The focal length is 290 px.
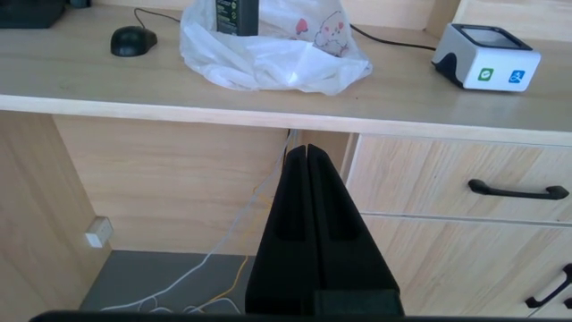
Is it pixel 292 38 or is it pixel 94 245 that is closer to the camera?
pixel 292 38

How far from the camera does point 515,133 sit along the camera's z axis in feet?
1.08

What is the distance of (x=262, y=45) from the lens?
27.8 cm

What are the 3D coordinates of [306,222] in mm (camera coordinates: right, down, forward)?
(7, 14, 80)

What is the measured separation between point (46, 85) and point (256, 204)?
0.78 metres

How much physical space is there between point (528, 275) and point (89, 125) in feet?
3.64

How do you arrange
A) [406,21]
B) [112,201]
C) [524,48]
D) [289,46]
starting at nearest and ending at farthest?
1. [289,46]
2. [524,48]
3. [406,21]
4. [112,201]

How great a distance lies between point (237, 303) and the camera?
1104mm

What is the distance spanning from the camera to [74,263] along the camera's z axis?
100.7cm

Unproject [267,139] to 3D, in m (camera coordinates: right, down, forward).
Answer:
(-0.043, -0.092, 0.885)

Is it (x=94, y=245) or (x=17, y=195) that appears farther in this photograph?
(x=94, y=245)

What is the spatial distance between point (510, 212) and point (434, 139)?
0.20m

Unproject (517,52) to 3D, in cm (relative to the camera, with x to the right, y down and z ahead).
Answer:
(32.1, -16.0, 39.0)

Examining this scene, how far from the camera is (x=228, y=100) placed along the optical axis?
0.34m

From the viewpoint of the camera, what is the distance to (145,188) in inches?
40.48

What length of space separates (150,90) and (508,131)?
0.42 m

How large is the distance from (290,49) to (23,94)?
29.9 centimetres

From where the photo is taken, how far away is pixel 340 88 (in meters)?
0.29

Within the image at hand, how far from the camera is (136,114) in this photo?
1.064ft

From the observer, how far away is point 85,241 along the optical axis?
3.449 feet

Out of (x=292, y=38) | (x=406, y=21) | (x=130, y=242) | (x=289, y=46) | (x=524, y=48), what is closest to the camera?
(x=289, y=46)

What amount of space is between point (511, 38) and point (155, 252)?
1309 mm

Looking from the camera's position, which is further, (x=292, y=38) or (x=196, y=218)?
(x=196, y=218)
